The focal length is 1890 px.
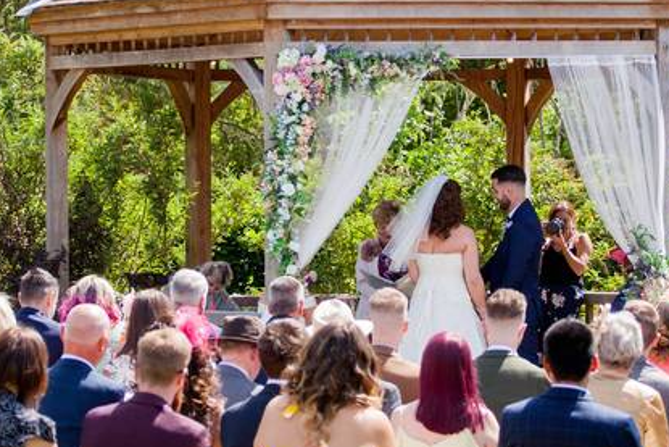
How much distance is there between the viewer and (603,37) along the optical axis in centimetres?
1556

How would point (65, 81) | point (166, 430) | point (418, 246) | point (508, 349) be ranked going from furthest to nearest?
point (65, 81)
point (418, 246)
point (508, 349)
point (166, 430)

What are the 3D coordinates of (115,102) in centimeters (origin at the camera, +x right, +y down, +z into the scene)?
(-334, -184, 2904)

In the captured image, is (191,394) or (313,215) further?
(313,215)

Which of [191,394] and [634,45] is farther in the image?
[634,45]

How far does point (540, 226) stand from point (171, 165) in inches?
372

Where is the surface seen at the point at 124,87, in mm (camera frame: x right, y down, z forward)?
(-3387, -2190, 30829)

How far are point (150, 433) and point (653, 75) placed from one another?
915 cm

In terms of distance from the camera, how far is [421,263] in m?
14.3

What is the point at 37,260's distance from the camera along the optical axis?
18844 mm

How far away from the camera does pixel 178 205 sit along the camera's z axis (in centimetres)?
2349

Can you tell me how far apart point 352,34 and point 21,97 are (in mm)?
11884

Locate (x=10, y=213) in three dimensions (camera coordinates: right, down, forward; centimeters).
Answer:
(-333, -10, 1965)

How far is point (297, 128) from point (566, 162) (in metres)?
11.6

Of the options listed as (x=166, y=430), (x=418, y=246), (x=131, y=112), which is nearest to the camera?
(x=166, y=430)

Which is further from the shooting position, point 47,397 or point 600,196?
point 600,196

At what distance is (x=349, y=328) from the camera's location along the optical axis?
22.7ft

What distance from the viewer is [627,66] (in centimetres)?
1545

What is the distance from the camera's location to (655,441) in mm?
8008

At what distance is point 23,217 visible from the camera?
65.0 feet

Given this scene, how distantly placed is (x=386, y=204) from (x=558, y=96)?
1820mm

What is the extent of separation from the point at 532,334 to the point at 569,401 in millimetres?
7670

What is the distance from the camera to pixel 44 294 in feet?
33.3
